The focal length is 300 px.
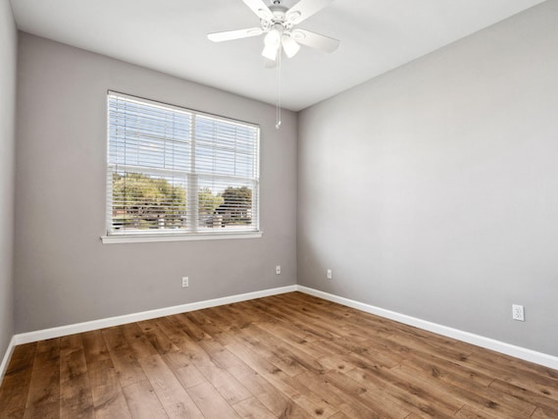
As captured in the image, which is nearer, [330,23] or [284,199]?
[330,23]

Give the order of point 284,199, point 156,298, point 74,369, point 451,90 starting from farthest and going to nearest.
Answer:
point 284,199 → point 156,298 → point 451,90 → point 74,369

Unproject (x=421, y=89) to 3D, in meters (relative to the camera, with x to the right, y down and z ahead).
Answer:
(1.47, -1.23, 3.00)

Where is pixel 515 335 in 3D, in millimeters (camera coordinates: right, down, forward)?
(1903, 1011, 2313)

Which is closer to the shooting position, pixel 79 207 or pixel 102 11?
pixel 102 11

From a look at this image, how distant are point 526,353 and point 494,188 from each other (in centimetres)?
132

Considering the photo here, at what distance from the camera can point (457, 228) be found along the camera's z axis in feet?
8.81

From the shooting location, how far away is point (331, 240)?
3.98m

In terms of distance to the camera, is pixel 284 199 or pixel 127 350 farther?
pixel 284 199

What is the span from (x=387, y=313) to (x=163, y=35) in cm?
358

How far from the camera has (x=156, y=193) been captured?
337 cm

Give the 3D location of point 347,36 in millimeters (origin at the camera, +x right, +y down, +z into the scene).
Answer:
(629, -1572, 2683)

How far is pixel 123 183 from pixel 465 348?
11.8 ft

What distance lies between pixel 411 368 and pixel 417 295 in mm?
976

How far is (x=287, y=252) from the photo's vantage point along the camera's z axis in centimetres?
447

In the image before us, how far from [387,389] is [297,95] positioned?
3.46 meters

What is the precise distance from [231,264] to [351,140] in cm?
222

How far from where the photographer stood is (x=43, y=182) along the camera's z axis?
2.78 meters

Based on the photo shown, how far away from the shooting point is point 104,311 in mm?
3037

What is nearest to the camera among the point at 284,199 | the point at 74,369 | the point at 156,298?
the point at 74,369

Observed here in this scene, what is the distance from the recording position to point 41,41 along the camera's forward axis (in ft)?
9.18

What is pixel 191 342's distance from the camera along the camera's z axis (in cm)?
268

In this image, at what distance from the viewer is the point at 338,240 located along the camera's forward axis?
12.7ft
